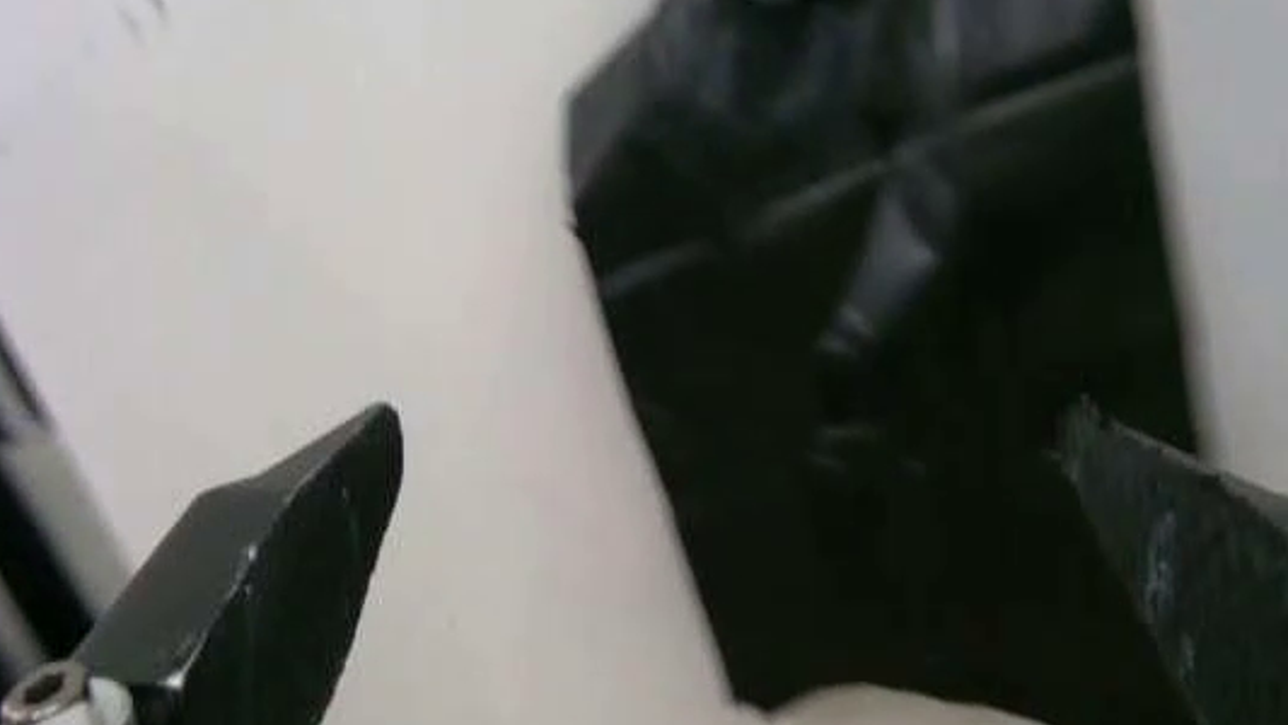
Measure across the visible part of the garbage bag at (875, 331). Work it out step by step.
True span ~ 27.7 cm
Edges: (622, 369), (1169, 287)
Span in the image = sqrt((1169 - 622)**2 + (369 - 287)**2) = 553 px
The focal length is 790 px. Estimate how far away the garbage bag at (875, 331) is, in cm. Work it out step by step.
Distance from the camera = focal length * true span / span in the image = 790 * 27.7 / 553 = 39.6 cm
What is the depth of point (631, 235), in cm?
44.8
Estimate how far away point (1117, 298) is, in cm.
33.5
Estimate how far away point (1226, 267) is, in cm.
39.5
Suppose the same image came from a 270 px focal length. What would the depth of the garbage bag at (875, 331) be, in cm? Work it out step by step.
Distance from the camera = focal length * true span / span in the image = 270 * 27.7 / 553 = 13.5 cm
